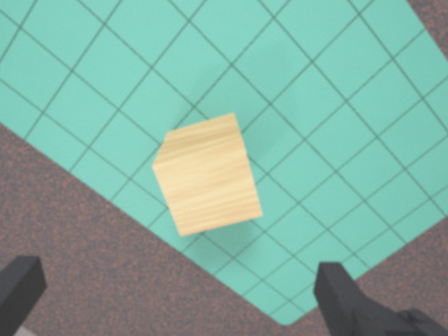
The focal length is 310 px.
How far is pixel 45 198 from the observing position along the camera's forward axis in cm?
28.4

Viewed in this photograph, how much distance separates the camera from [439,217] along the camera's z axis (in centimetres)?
30.8

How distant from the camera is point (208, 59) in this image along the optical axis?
24.5 centimetres

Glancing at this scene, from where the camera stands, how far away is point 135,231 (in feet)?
0.99

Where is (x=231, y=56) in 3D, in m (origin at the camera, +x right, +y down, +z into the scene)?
(0.005, -0.085, 0.245)

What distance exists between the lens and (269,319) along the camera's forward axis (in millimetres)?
353

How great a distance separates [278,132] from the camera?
0.27 m

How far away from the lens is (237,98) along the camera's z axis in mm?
257

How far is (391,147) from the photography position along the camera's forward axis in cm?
27.8

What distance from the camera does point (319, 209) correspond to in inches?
11.76

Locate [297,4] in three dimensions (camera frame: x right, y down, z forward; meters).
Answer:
(0.052, -0.117, 0.234)
